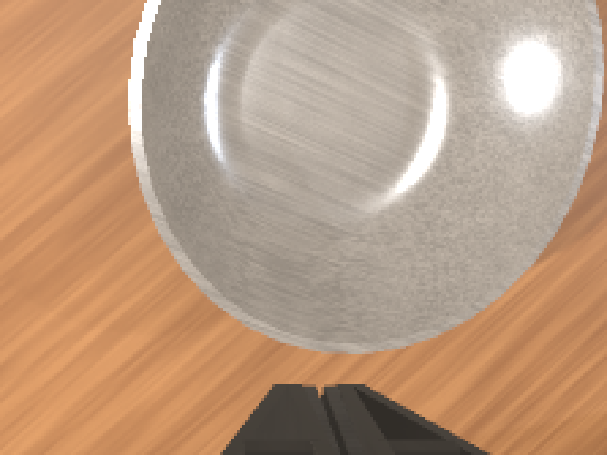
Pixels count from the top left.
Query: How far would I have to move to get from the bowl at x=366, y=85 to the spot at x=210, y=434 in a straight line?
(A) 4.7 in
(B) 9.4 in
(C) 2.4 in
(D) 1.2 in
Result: A
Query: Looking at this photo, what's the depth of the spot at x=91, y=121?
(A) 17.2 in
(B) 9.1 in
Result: B
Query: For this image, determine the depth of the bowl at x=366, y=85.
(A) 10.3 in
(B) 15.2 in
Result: A
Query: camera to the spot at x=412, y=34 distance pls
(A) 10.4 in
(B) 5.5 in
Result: A
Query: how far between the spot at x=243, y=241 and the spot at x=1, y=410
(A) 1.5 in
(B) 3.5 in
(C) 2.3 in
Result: B
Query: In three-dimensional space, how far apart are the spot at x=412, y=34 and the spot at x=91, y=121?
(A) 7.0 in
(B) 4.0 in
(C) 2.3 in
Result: B
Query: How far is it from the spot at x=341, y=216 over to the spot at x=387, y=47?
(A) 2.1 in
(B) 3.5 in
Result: A
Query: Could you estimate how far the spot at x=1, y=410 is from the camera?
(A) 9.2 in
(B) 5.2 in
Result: A
